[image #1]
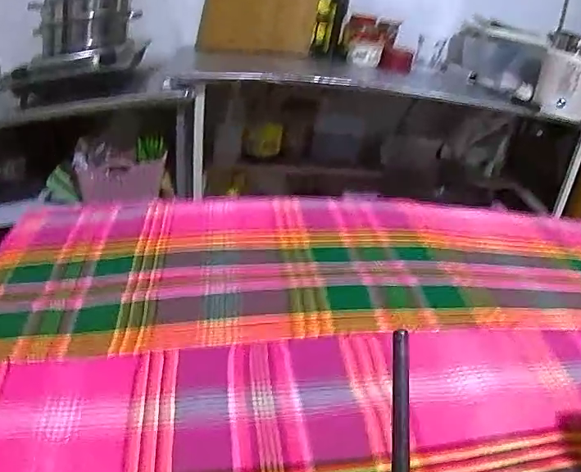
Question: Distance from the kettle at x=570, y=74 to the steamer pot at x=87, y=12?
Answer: 1199 millimetres

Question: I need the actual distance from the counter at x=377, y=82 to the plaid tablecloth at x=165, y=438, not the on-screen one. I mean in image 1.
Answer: 1066 millimetres

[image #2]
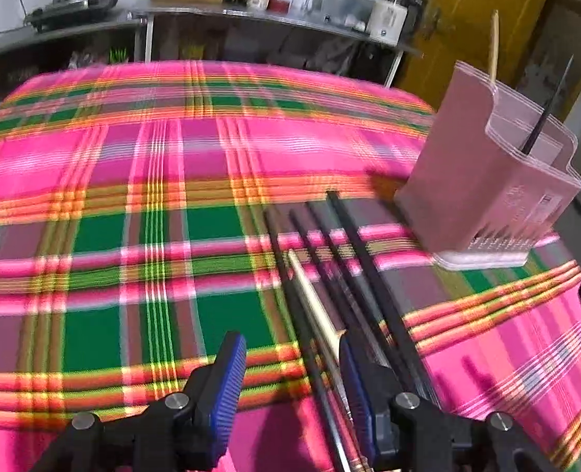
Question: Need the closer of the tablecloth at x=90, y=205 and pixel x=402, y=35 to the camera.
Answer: the tablecloth at x=90, y=205

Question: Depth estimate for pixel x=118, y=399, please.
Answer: 122 millimetres

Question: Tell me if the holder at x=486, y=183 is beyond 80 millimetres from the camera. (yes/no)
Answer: yes

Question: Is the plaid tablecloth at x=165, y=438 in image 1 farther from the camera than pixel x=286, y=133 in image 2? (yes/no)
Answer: no

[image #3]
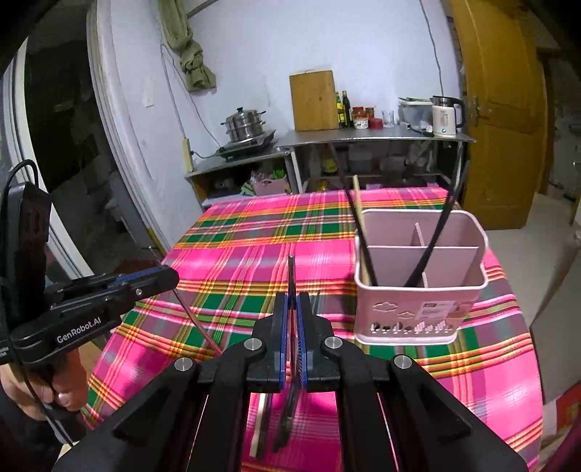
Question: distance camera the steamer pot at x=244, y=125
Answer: 1258 millimetres

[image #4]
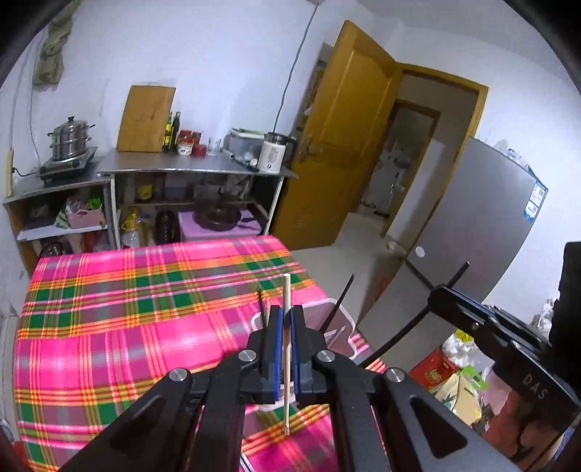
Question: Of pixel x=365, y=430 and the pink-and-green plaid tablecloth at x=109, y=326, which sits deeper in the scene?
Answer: the pink-and-green plaid tablecloth at x=109, y=326

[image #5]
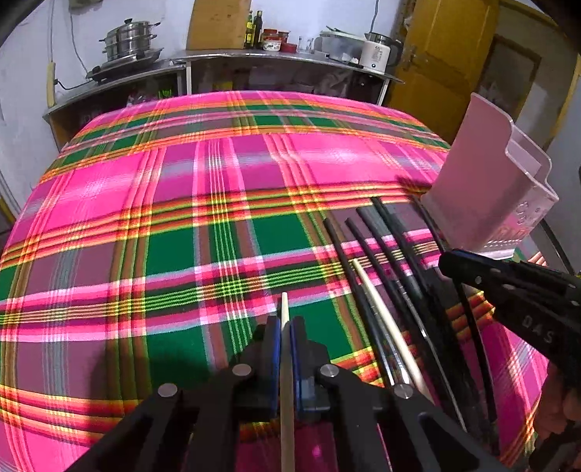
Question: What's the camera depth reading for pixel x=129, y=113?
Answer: 324 millimetres

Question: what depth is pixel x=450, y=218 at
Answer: 204 millimetres

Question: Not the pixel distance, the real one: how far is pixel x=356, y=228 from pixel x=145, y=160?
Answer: 224 millimetres

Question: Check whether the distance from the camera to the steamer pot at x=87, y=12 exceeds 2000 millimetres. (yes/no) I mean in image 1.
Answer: no

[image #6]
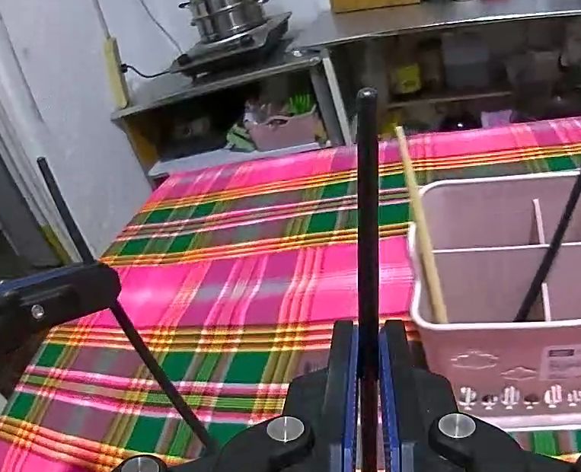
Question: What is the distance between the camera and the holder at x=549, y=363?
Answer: 226 millimetres

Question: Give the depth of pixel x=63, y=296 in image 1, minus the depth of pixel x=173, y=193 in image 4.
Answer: -937 millimetres

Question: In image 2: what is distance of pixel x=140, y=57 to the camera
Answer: 914 millimetres

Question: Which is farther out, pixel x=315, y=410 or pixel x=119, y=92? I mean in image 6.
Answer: pixel x=119, y=92

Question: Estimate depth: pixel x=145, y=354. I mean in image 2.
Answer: 142 millimetres

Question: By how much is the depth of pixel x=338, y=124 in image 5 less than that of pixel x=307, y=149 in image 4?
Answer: 1075 millimetres

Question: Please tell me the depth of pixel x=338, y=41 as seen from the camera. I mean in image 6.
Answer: 1186 millimetres

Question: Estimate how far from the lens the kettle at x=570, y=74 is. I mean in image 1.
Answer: 1135 millimetres

